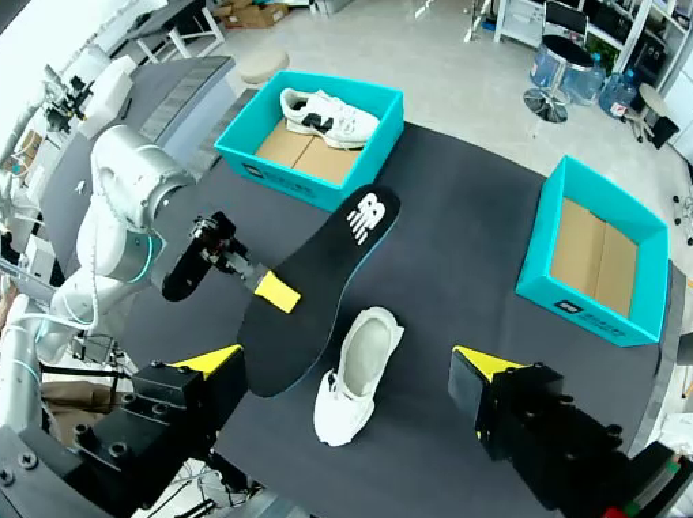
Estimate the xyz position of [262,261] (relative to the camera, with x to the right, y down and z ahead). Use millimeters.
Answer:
(-198, 7, 652)

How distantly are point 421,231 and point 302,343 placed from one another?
42.3 cm

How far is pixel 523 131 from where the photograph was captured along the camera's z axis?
4.934ft

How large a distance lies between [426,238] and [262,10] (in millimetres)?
3345

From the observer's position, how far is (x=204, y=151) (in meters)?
0.803

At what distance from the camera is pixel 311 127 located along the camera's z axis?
0.688 metres

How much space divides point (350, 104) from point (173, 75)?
1169 millimetres

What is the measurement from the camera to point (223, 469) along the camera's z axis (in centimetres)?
78.6

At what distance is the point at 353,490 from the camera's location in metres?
0.466

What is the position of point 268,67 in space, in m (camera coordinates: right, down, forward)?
(-0.465, -1.128, 1.370)

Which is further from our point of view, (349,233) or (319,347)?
(349,233)

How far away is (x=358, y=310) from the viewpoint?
1.909 feet

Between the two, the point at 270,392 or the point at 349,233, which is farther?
the point at 349,233

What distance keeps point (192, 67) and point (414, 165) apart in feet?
4.188

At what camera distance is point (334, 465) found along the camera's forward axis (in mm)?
491

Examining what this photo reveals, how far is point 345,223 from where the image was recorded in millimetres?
299

